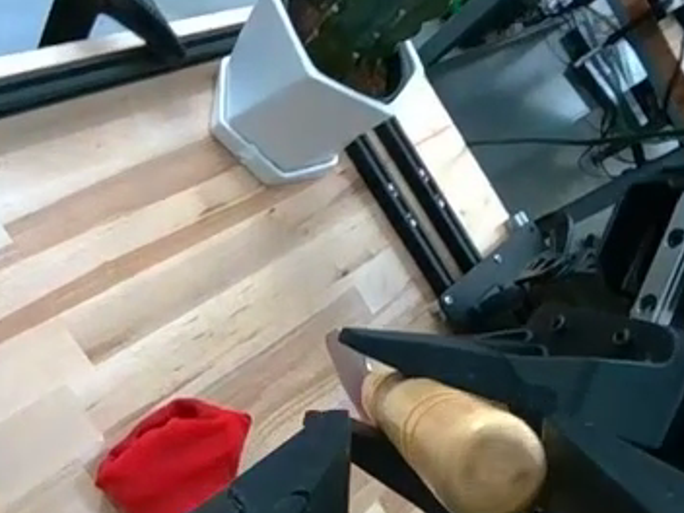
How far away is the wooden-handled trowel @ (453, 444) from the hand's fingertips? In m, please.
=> 0.017 meters
